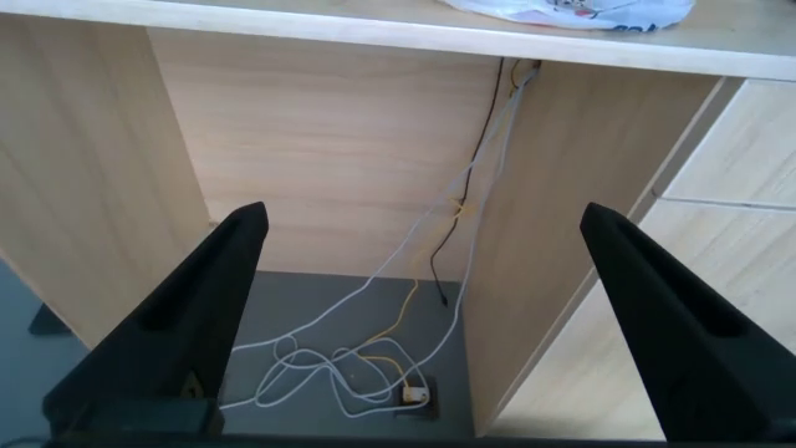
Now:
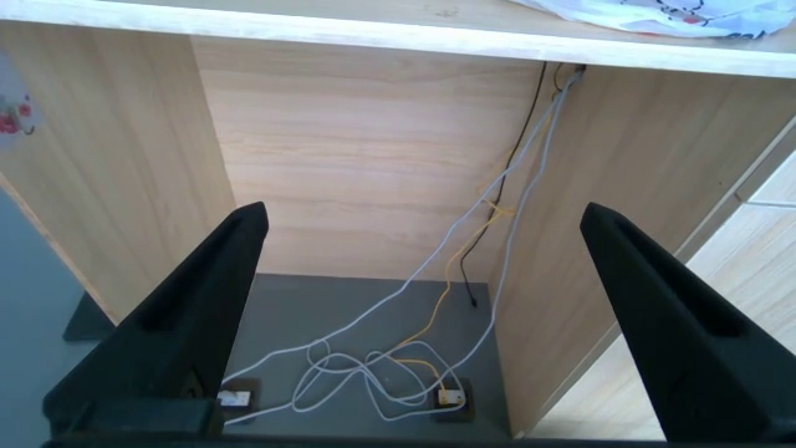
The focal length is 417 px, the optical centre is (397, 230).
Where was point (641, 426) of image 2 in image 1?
[600, 423]
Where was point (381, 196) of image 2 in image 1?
[347, 192]
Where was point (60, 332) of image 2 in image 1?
[25, 325]
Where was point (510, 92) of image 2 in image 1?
[469, 90]
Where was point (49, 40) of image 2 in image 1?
out of view
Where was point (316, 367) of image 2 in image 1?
[282, 363]
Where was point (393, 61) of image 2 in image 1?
[351, 57]
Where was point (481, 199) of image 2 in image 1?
[444, 197]
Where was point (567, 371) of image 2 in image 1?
[519, 368]
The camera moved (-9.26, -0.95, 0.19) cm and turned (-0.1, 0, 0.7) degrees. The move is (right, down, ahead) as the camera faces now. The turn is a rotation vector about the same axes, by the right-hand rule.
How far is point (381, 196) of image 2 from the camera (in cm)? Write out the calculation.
In image 1: (347, 192)
Lens distortion: small
With the camera's turn undone = (347, 192) rotated by (0.1, 0, -0.7) degrees = (347, 192)
Shift in x = 347 - 381 = -34 px
Pixels from centre = 347 - 397 = -50 px
Depth = (focal length * move right - pixels from centre * move ahead) / shift = (417 * (-9.26) - (-50) * 0.19) / (-34) = (-3861.42 - (-9.5)) / (-34) = -3851.92 / (-34) = 113.3 cm
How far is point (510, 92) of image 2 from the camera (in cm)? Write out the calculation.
In image 1: (469, 90)
Lens distortion: small
With the camera's turn undone = (469, 90) rotated by (0.1, 0, -0.7) degrees = (467, 88)
Shift in x = 467 - 510 = -43 px
Pixels from centre = 467 - 397 = 70 px
Depth = (focal length * move right - pixels from centre * move ahead) / shift = (417 * (-9.26) - 70 * 0.19) / (-43) = (-3861.42 - 13.3) / (-43) = -3874.72 / (-43) = 90.1 cm
